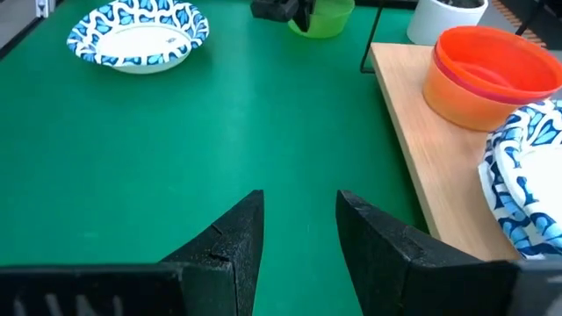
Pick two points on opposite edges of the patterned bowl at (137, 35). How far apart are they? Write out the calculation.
True span ≈ 17.8 cm
Edge pixels: (68, 36), (206, 36)
Apparent span = 206 - 68 = 138 px
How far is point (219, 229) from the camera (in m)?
0.073
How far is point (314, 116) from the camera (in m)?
0.369
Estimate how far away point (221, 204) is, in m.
0.284
